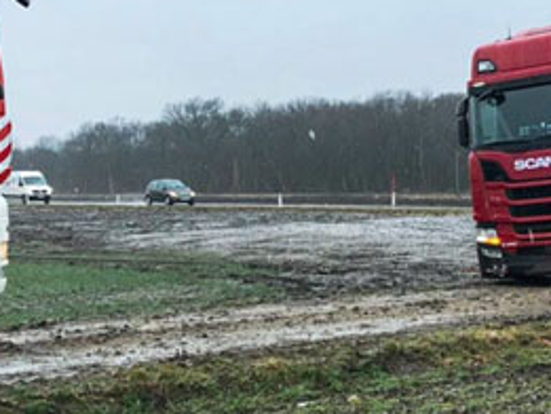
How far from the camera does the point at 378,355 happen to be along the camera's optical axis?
8.48 meters

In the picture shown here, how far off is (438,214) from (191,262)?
70.2 ft

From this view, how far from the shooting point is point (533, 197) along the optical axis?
14251 mm

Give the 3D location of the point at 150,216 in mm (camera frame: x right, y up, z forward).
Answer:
(-5278, -367, 43133)

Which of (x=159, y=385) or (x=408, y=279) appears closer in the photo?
(x=159, y=385)

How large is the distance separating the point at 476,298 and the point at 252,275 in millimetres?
6542

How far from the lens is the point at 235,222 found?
37.7 meters

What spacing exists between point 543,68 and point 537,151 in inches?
50.3

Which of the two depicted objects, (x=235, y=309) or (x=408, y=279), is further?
(x=408, y=279)

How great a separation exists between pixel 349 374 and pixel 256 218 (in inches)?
1274

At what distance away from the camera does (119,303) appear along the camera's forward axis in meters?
14.1

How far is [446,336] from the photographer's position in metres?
9.30

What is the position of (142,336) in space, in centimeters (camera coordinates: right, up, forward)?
(-135, -130, 1042)

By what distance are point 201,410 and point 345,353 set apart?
180cm

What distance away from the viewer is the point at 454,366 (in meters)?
8.40

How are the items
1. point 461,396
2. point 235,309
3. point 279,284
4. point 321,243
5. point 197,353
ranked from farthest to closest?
point 321,243
point 279,284
point 235,309
point 197,353
point 461,396

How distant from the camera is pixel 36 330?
11318mm

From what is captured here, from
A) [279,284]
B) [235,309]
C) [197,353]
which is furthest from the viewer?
[279,284]

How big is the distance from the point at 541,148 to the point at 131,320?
6.11 metres

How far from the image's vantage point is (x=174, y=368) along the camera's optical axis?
809 cm

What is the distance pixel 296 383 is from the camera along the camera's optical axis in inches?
310

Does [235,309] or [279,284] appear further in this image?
[279,284]

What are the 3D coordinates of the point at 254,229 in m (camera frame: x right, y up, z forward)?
(-0.71, -0.71, 33.93)
